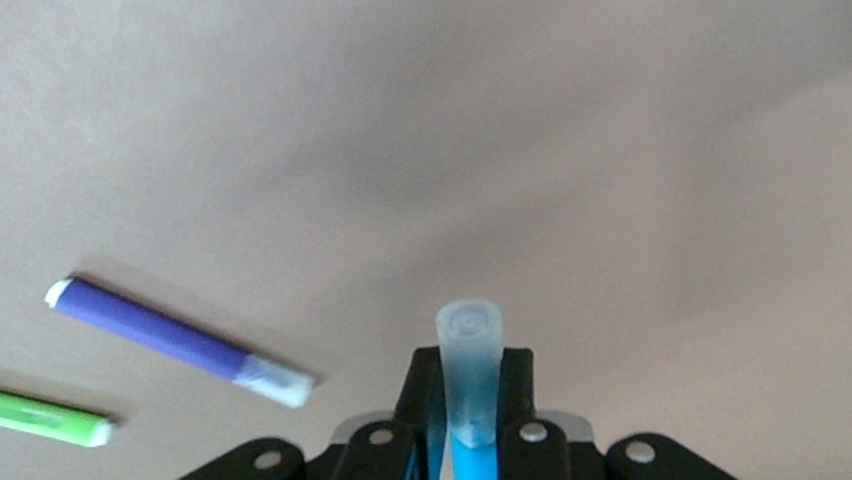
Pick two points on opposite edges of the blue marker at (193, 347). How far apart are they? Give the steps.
Physical size ~ 13.7 cm
Opposite edges: (53, 287), (307, 396)
Size in pixels = sqrt((307 - 53)**2 + (396 - 287)**2) = 276 px
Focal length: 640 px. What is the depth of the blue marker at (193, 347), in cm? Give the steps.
Depth = focal length * physical size / size in pixels = 640 * 13.7 / 276 = 31.8 cm
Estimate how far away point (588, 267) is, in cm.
29.2
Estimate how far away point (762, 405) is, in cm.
33.2
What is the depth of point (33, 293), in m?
0.323
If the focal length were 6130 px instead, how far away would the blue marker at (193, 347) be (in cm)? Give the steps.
Depth = focal length * physical size / size in pixels = 6130 * 13.7 / 276 = 304.3 cm
